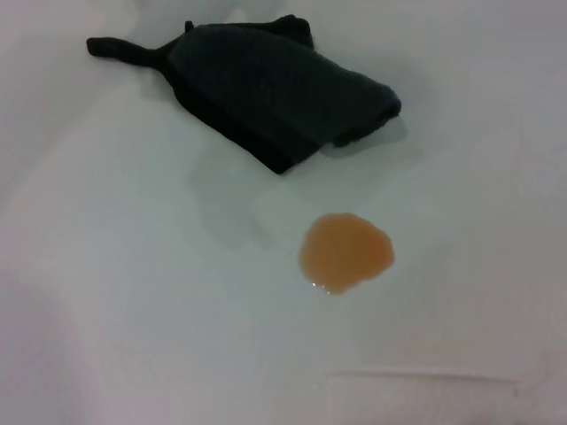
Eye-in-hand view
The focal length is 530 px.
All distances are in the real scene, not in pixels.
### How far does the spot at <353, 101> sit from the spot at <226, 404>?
0.154 m

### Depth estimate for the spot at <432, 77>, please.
0.308 m

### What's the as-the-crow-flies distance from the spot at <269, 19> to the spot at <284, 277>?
0.170 m

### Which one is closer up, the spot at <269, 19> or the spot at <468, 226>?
The spot at <468, 226>

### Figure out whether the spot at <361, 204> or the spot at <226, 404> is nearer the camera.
The spot at <226, 404>

